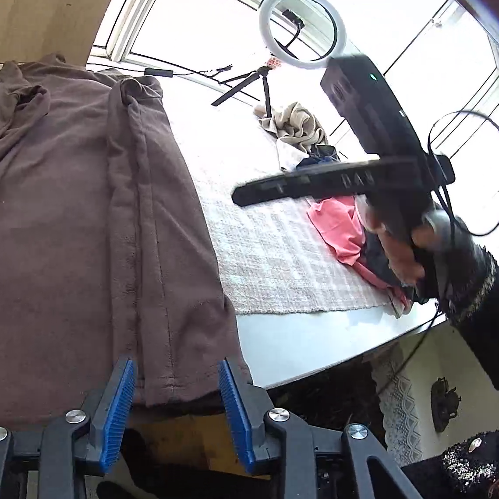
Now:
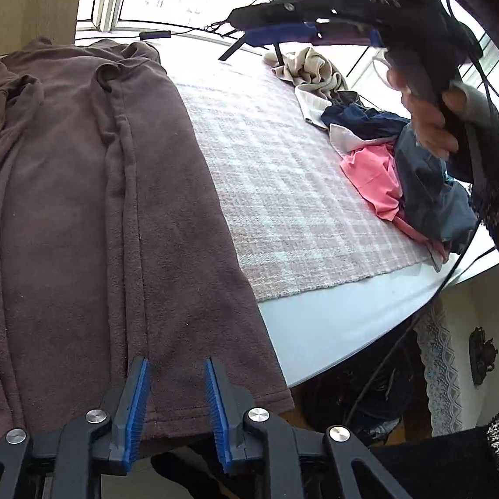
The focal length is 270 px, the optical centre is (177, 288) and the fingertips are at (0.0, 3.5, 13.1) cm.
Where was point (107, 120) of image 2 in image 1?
[109, 139]
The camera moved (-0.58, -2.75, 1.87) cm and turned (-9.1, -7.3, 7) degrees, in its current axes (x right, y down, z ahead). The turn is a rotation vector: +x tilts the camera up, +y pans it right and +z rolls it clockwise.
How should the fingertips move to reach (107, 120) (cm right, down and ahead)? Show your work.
Same point in image 1: (109, 139)
Lens distortion: too large to triangulate
Depth by eye ≈ 21.2 cm
Right of the camera ≈ -6.6 cm
Down from the camera ≈ -15.8 cm
From the fingertips = (right, down, depth) − fingertips = (-6.6, -15.8, 21.2) − (0.0, 3.5, 13.1) = (-6.6, -19.3, 8.1) cm
Would the fingertips close on that exact spot? no
